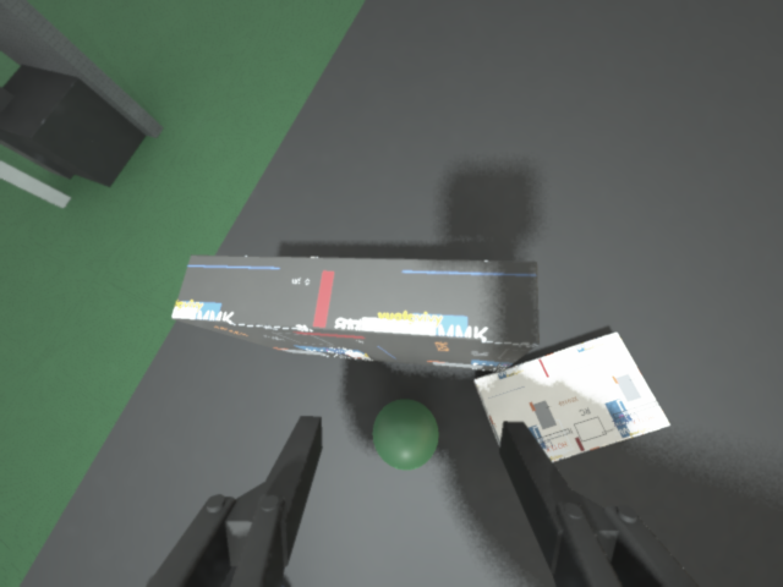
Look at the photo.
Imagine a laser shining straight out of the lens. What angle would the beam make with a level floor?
Approximately 69°

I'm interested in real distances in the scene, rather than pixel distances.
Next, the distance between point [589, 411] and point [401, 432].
Approximately 11.4 centimetres

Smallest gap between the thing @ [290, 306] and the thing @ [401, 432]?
Approximately 2.5 centimetres

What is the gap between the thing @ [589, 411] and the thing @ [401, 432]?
Approximately 3.3 centimetres

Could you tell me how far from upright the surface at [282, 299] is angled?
Approximately 90°

